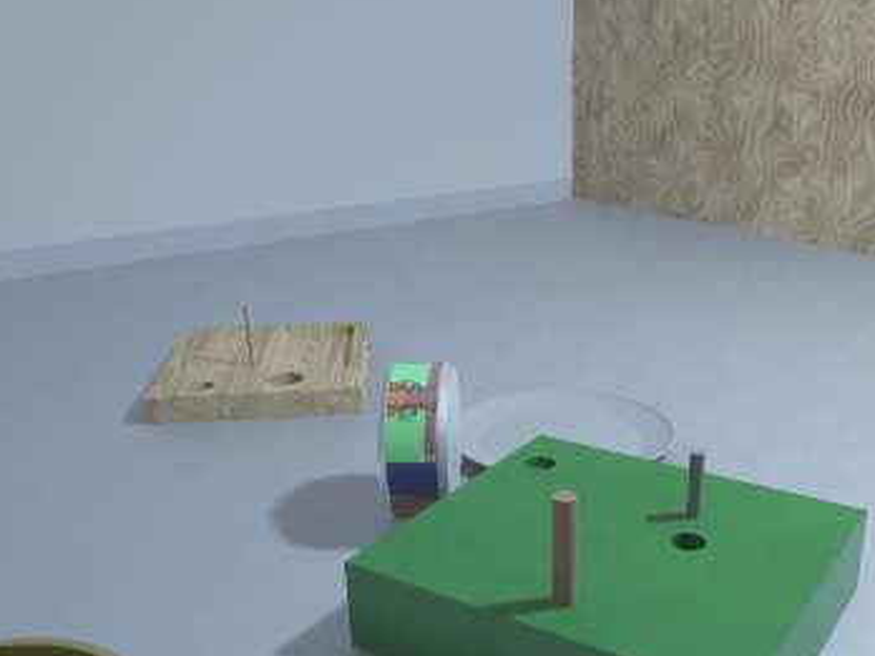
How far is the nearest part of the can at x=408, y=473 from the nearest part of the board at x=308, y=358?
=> Roughly 116 mm
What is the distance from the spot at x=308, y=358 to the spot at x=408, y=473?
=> Roughly 277 mm
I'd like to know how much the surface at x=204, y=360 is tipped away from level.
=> Roughly 0°
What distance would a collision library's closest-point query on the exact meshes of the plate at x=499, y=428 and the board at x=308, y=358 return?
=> Roughly 74 mm
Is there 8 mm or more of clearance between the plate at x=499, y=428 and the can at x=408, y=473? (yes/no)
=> Yes
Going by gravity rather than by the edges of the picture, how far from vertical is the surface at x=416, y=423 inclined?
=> Roughly 36°
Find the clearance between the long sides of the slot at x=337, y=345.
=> Roughly 22 mm
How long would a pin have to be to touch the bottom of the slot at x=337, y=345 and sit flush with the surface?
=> Roughly 8 mm
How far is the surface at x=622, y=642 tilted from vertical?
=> Roughly 88°
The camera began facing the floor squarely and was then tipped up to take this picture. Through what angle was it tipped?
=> Roughly 73°
